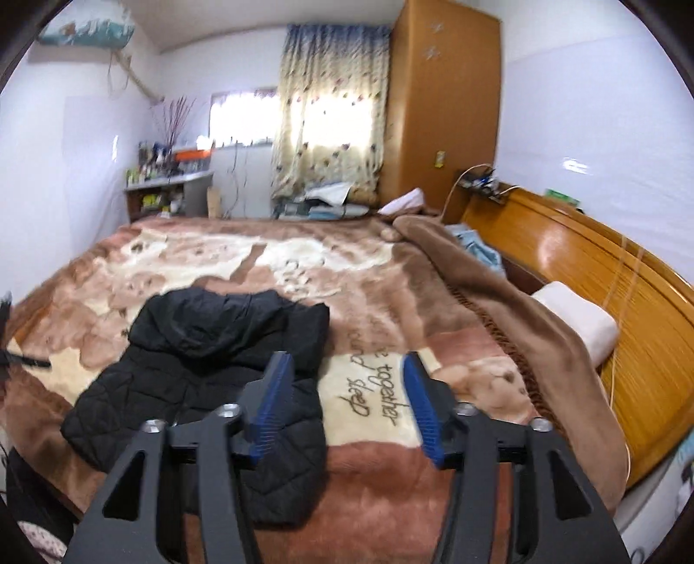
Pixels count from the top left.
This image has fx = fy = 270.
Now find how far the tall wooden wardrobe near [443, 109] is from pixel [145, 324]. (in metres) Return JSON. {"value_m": 1.558}
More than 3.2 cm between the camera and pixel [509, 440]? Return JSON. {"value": true}
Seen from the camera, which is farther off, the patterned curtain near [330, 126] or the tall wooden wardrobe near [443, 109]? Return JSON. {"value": "patterned curtain"}
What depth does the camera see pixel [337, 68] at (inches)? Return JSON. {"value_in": 61.3}
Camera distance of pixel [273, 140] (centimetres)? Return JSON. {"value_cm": 181.0}
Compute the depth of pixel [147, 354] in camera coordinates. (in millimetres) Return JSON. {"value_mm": 476}
